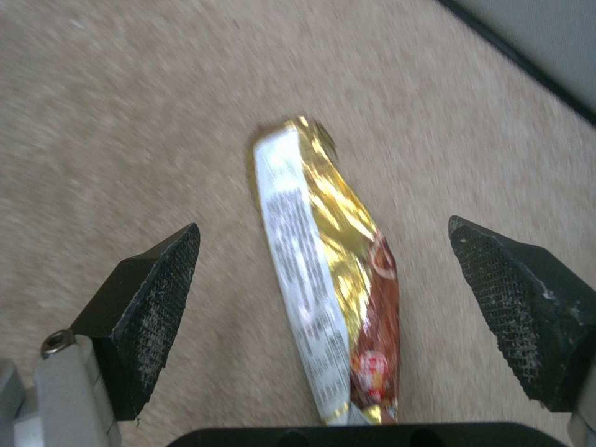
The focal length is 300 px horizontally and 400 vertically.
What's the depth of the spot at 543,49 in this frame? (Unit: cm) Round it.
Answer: Roughly 40 centimeters.
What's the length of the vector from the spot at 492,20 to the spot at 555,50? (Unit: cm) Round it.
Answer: Somewhere around 8 centimeters.
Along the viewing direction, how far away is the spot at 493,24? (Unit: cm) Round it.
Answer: About 41 centimeters.
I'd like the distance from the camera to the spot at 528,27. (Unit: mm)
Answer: I'd estimate 395 millimeters.
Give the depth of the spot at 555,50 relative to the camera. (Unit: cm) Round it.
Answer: Maybe 40 centimeters.
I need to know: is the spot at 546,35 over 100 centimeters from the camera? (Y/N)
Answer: N.
